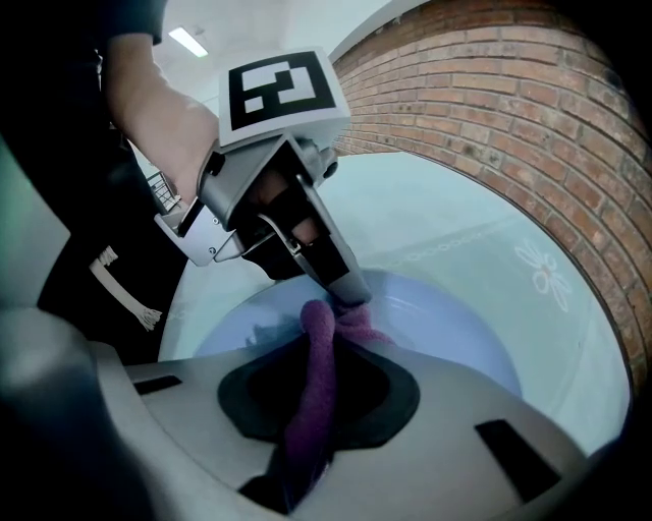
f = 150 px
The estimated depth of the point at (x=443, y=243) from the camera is 188 mm.
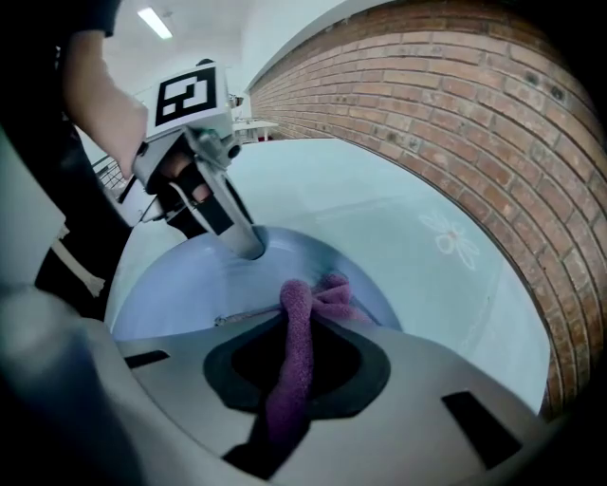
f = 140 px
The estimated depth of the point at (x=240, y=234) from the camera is 117 mm.
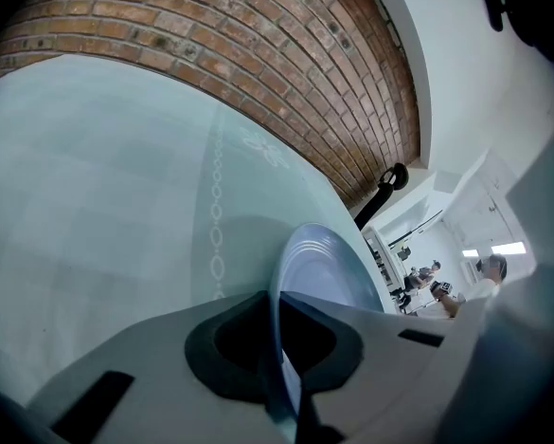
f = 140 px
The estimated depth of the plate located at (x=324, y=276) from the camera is 177 mm.
